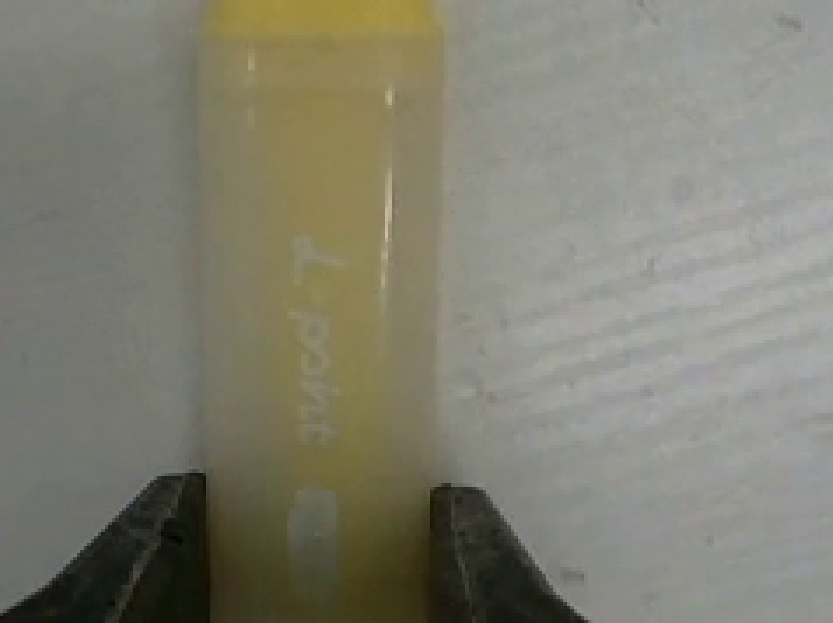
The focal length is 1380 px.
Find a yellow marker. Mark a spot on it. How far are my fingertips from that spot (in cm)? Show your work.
Where the fingertips would meet: pixel (323, 517), depth ≈ 14.9 cm
Yellow marker: pixel (323, 61), depth ≈ 12.8 cm
Forward = object depth - fingertip depth = 12.8 - 14.9 = -2.1 cm
Right of the fingertips ≈ 0.1 cm
Down from the fingertips ≈ -4.5 cm
Distance = sqrt(forward^2 + right^2 + down^2) = sqrt((-2.1)^2 + 0.1^2 + (-4.5)^2) = 5.0 cm
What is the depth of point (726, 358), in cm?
15.1
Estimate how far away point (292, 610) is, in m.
0.141
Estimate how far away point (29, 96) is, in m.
0.140
